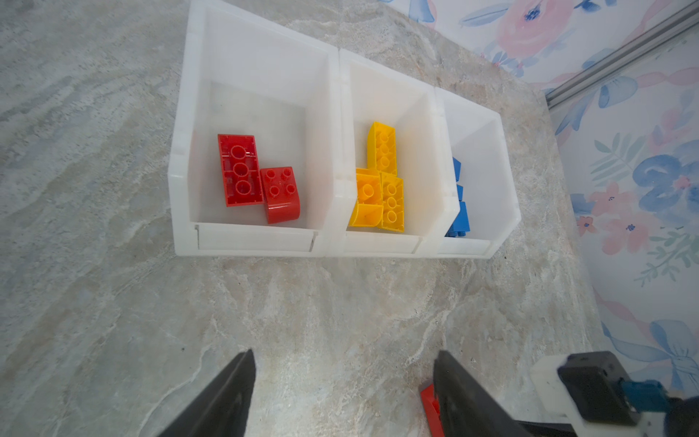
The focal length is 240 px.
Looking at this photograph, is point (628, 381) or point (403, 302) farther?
point (403, 302)

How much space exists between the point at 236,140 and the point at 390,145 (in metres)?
0.183

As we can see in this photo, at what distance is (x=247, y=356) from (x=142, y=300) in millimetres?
162

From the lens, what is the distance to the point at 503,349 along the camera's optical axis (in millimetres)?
351

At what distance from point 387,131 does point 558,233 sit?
0.425 metres

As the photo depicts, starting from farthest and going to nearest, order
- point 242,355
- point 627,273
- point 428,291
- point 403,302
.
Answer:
1. point 627,273
2. point 428,291
3. point 403,302
4. point 242,355

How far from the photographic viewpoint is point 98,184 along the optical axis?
198 mm

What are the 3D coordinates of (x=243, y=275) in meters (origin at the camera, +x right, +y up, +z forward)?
(-0.094, -0.045, 0.228)

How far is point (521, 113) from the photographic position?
53.1 centimetres

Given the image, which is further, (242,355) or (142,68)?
(142,68)

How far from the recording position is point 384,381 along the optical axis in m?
0.265

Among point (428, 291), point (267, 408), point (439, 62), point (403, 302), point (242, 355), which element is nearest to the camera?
point (242, 355)

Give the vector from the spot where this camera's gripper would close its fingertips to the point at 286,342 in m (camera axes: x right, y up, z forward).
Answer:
(-0.053, -0.053, 0.138)

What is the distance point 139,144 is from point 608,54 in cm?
87.0

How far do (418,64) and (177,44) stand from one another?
13.58 inches

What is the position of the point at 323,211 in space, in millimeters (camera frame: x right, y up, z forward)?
(-19, 10, 217)

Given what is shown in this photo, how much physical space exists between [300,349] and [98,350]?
15.0 centimetres

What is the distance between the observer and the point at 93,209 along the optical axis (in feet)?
0.633

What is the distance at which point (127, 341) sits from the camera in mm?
185

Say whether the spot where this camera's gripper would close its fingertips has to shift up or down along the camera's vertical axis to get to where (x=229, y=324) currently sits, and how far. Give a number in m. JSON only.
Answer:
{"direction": "down", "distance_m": 0.032}

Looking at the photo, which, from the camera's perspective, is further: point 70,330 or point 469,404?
point 70,330

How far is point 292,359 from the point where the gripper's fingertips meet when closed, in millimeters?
159

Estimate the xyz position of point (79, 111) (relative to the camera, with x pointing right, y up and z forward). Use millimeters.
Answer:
(-219, 87, 203)

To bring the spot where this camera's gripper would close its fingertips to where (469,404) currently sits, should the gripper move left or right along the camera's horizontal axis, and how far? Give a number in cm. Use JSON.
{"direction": "right", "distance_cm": 3.6}

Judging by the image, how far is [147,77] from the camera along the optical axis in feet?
0.757

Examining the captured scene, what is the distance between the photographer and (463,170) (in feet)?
1.165

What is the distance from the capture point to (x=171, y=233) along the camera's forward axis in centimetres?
21.1
